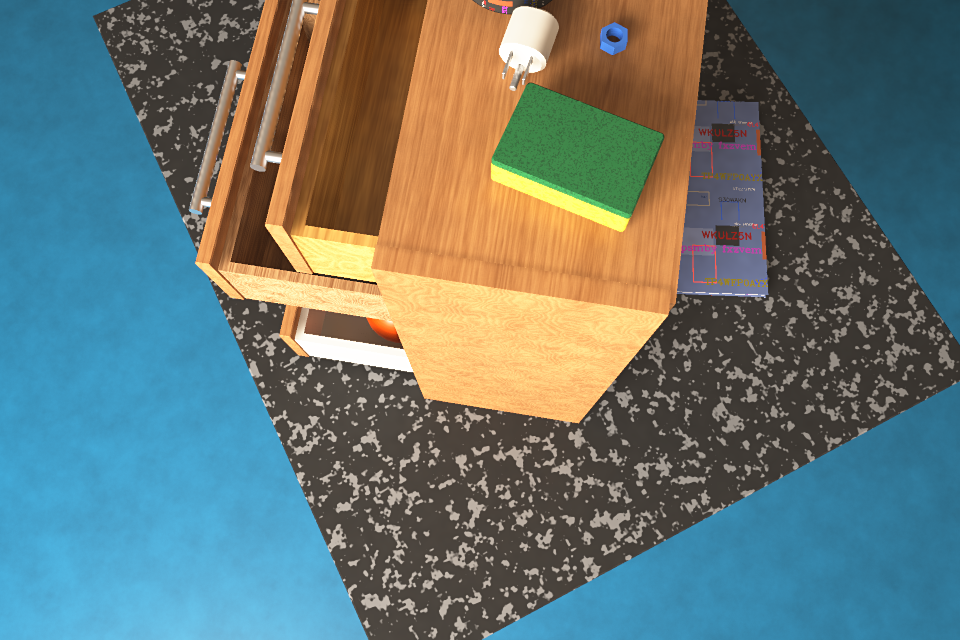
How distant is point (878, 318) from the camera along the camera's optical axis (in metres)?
0.954

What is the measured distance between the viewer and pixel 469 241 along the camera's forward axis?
19.28 inches

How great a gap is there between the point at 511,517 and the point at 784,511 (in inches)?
35.59

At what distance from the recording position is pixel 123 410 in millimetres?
1647

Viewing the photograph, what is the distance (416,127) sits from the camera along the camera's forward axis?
1.671 feet

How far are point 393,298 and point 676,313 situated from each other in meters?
0.504

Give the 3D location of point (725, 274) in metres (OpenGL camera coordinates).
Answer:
(0.287, 0.053, -0.958)

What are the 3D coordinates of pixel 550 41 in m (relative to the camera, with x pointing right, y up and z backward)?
(0.043, 0.171, -0.503)

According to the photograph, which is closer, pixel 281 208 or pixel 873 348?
pixel 281 208

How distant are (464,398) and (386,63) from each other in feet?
1.246

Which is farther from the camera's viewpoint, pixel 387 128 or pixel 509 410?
pixel 509 410

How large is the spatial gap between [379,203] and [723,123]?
0.566 meters

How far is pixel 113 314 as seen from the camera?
1.699 meters

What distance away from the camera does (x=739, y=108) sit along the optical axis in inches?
39.91

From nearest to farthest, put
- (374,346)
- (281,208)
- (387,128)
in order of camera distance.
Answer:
(281,208) < (387,128) < (374,346)

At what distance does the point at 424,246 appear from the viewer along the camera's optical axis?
48.9cm

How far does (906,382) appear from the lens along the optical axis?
935 mm
